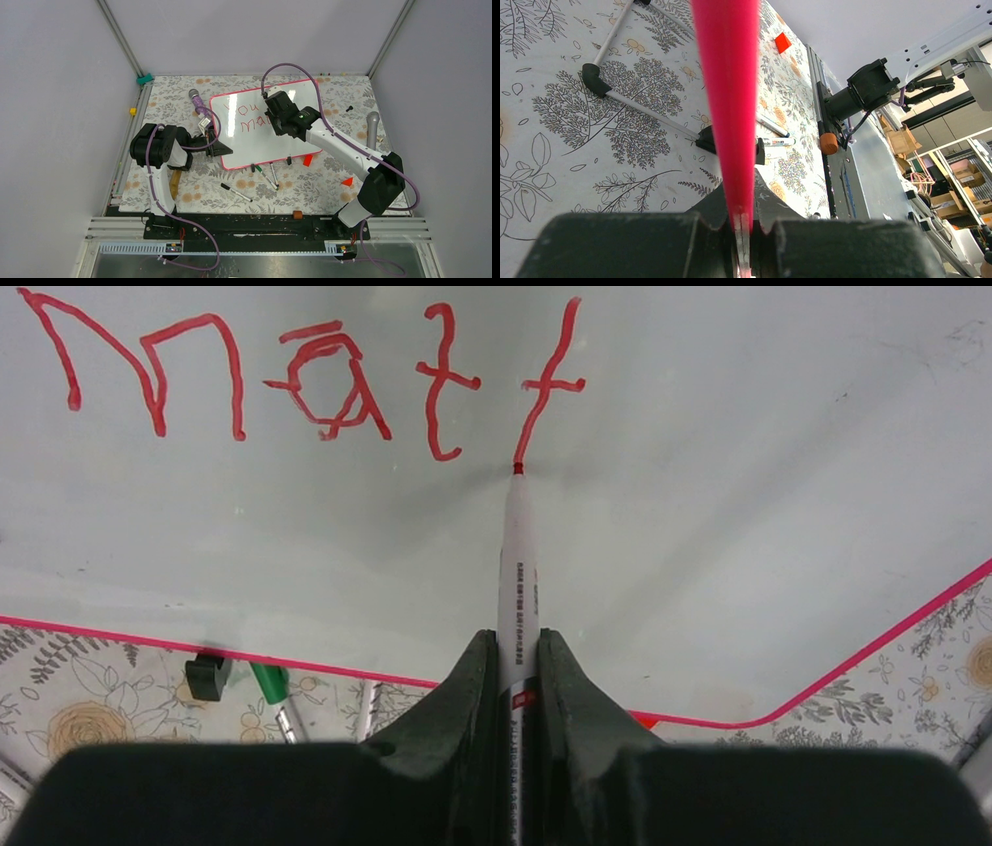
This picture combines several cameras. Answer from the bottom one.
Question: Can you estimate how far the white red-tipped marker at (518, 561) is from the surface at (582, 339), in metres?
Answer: Roughly 0.059 m.

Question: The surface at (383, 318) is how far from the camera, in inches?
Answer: Roughly 5.7 in.

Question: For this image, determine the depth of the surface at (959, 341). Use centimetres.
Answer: Roughly 13.7 cm.

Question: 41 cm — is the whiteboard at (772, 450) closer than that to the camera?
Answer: Yes.

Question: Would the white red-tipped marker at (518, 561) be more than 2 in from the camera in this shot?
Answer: Yes.

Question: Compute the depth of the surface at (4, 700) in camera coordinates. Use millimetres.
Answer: Roughly 295 mm.

